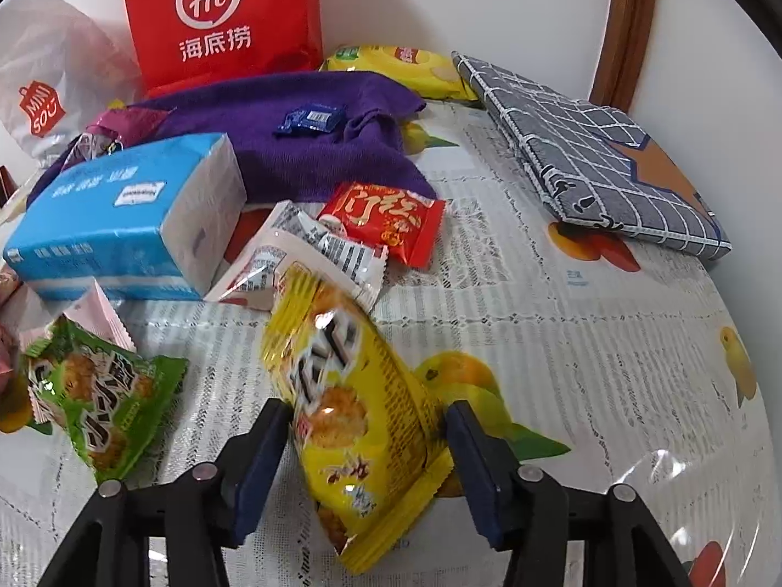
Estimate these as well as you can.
length the red packet at pixel (374, 216) please
Use centimeters.

5.9 cm

Could you work out the distance between the green packet at pixel (108, 394) and the red packet at pixel (374, 216) in centimeters?

14.6 cm

Give me the range from the camera to the red packet at pixel (374, 216). Use centimeters.

16.5 cm

